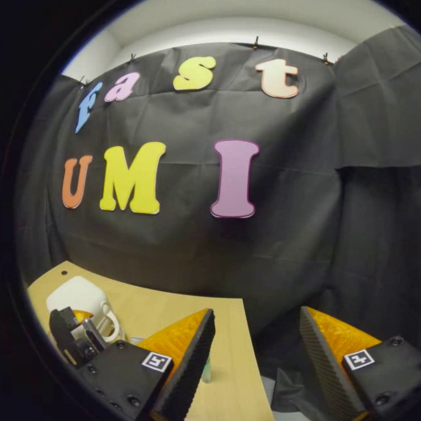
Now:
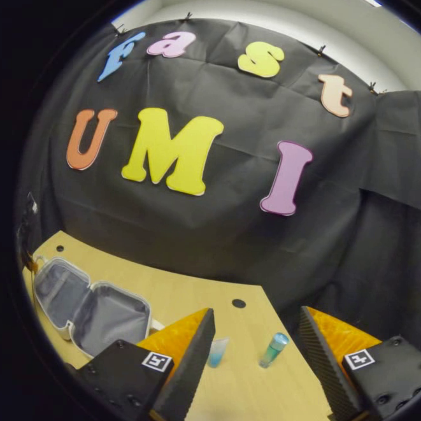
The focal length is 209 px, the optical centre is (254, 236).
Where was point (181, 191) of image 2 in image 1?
[142, 212]
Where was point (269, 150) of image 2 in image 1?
[211, 155]
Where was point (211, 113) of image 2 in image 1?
[155, 137]
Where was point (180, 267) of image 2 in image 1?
[160, 283]
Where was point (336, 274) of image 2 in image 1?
[335, 273]
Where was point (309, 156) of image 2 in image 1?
[254, 149]
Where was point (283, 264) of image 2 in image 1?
[264, 269]
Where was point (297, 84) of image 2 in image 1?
[234, 83]
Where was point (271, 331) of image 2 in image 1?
[238, 342]
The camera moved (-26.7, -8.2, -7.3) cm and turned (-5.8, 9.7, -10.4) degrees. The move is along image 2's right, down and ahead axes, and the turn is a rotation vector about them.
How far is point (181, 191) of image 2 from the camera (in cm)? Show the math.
Match in image 1: (142, 212)
Lens distortion: too large to triangulate
Depth ≈ 74.0 cm
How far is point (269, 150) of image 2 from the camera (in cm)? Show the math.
Match in image 1: (211, 155)
Lens distortion: too large to triangulate
Depth ≈ 76.5 cm
